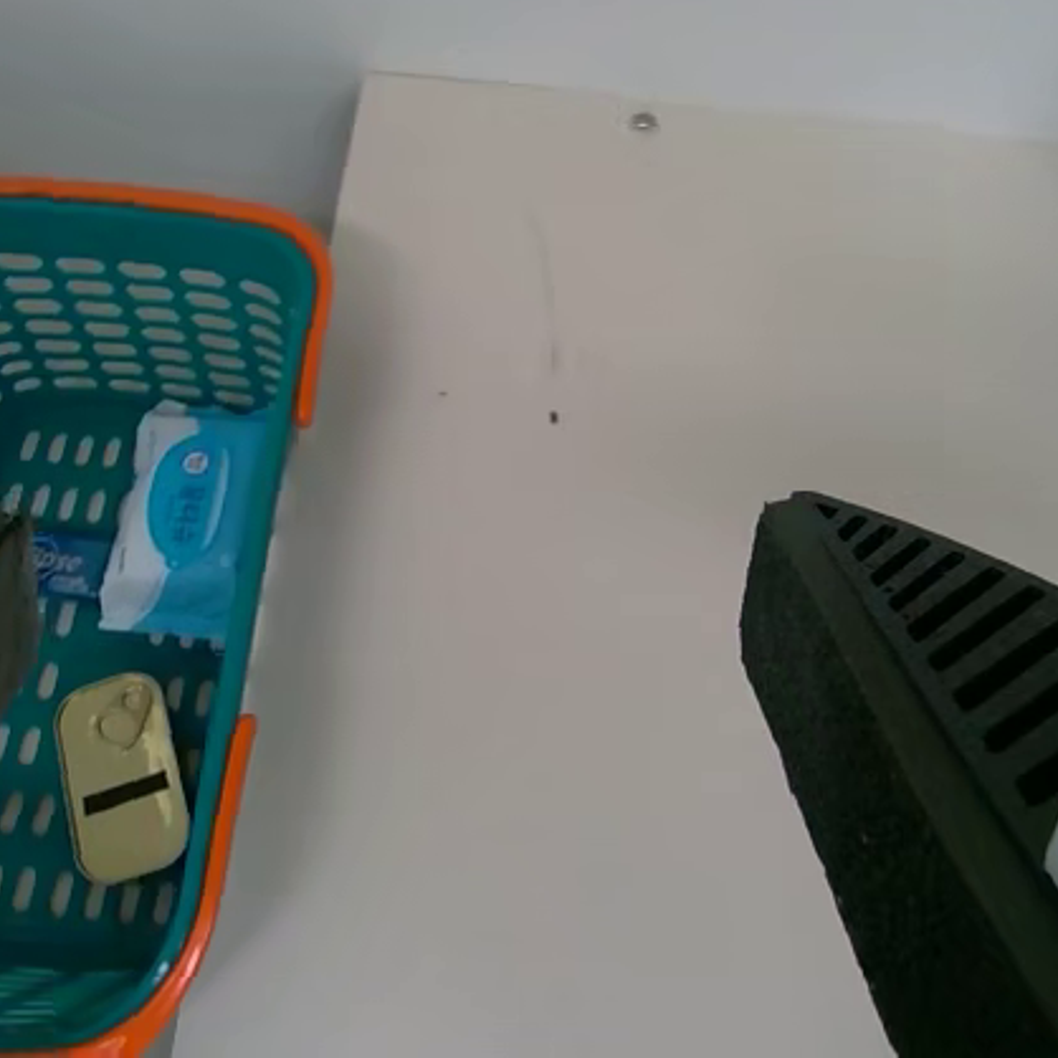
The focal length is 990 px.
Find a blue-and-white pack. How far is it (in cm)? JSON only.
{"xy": [168, 578], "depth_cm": 54.7}
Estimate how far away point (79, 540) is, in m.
0.583
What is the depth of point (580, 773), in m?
0.422
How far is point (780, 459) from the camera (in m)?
0.489
